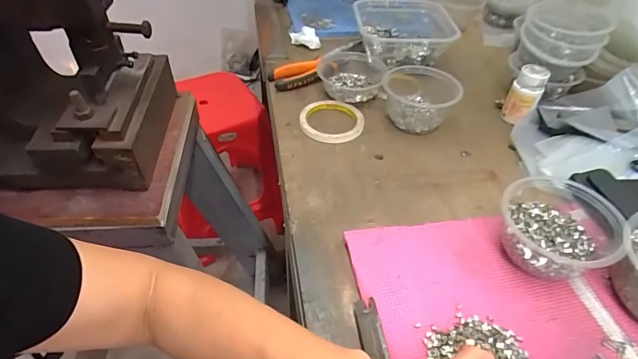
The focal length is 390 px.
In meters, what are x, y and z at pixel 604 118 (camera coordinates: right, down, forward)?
(0.411, -0.088, 0.559)

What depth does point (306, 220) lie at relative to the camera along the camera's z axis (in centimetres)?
46.5

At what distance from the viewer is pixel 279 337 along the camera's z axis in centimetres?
29.2

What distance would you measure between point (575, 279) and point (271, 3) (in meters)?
0.81

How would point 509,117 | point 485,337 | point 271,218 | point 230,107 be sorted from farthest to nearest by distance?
point 271,218, point 230,107, point 509,117, point 485,337

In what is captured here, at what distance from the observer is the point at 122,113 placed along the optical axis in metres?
0.50

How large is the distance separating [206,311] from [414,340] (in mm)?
189

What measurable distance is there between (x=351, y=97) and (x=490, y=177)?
240mm

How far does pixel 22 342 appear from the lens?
237mm

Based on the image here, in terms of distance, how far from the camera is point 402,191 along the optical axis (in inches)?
19.72

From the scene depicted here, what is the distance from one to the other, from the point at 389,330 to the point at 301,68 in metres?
0.47

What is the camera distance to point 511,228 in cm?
39.9

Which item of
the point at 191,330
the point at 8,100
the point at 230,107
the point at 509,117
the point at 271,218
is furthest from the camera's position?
the point at 271,218

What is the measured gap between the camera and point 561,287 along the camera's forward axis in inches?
15.52

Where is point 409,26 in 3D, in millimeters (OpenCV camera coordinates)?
(186, -310, 802)

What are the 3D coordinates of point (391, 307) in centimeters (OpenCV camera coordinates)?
(7.1, 12.6, 37.4)

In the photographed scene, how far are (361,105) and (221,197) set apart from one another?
0.41 metres

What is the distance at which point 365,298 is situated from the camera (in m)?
0.38

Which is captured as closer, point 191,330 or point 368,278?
point 191,330

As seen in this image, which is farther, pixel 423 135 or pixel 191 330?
pixel 423 135

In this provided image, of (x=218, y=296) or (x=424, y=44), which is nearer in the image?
(x=218, y=296)

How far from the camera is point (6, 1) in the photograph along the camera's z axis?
1.274ft

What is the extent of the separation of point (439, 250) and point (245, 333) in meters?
0.23
